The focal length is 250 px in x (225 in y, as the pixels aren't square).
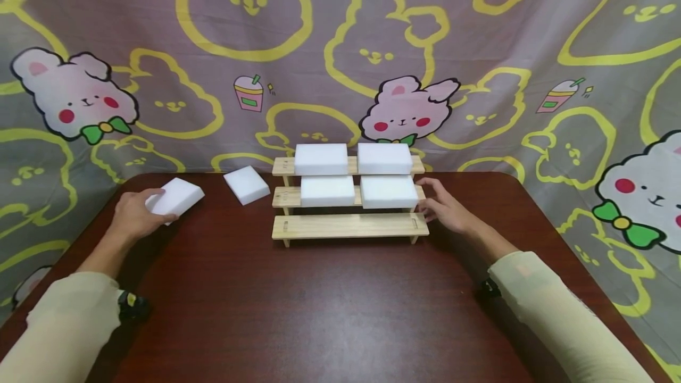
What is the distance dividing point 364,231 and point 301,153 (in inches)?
8.05

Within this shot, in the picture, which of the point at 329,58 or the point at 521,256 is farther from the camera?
the point at 329,58

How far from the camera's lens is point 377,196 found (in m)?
0.468

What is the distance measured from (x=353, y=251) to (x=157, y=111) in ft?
1.628

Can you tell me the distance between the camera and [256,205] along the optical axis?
1.908 ft

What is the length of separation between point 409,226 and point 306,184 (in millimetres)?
220

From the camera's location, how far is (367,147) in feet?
1.646

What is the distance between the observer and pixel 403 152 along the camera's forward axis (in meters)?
0.493

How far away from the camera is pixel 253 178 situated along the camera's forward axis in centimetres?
61.2

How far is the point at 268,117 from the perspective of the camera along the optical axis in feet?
1.701

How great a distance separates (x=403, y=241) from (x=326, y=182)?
0.206m

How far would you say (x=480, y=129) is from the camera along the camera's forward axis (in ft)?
1.827

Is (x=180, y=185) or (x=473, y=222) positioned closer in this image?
(x=473, y=222)

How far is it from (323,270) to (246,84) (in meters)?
0.413

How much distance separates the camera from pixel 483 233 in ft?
1.360

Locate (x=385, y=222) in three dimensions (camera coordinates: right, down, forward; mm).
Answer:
(89, 68, 495)

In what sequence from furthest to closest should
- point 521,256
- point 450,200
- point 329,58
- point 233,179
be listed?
1. point 233,179
2. point 450,200
3. point 329,58
4. point 521,256

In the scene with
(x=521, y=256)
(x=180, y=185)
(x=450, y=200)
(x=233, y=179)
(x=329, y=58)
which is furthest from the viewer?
(x=233, y=179)

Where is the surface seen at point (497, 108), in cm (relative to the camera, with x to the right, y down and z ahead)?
(31.8, -18.7, 50.8)

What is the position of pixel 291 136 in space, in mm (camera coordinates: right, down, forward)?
(-109, -134, 554)

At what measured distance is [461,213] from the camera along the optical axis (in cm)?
44.0

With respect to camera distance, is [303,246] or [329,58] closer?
[329,58]

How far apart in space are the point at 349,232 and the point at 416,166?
0.197 meters
